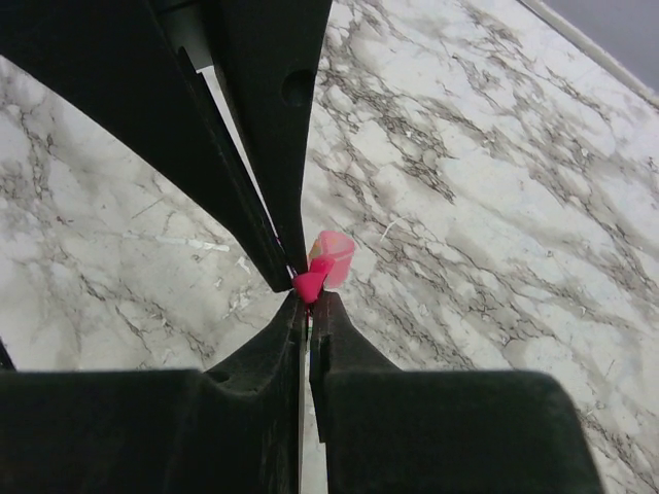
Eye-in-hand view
How far does the camera sit from pixel 564,212?
Options: 0.203 metres | 0.410 metres
0.410 metres
Guess how far pixel 553,142 is from the lens.
Options: 0.974 metres | 0.451 metres
0.451 metres
I want to know how far pixel 334,272 is from the camera.
Options: 0.155 metres | 0.076 metres
0.155 metres
